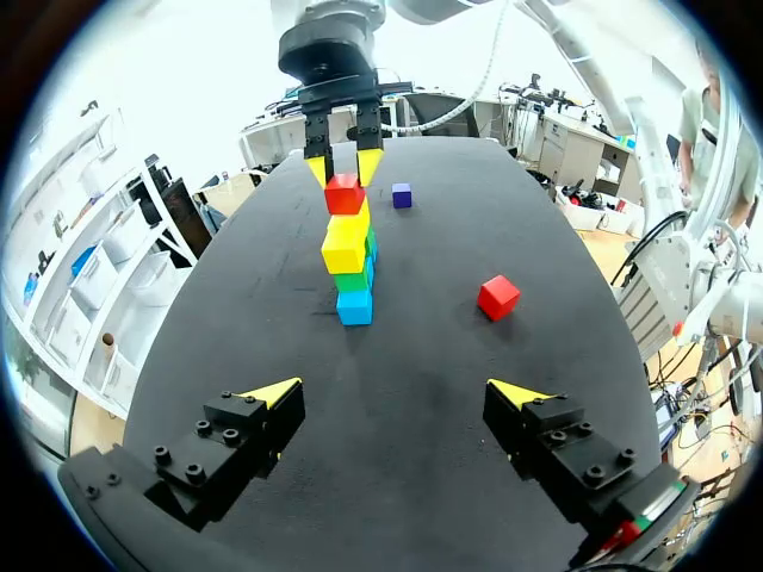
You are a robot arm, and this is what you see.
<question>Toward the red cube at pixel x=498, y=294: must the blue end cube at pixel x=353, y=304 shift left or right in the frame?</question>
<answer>right</answer>
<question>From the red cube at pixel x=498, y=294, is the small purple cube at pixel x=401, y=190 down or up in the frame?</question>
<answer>up</answer>
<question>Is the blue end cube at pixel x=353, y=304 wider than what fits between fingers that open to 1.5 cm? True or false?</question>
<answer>true</answer>
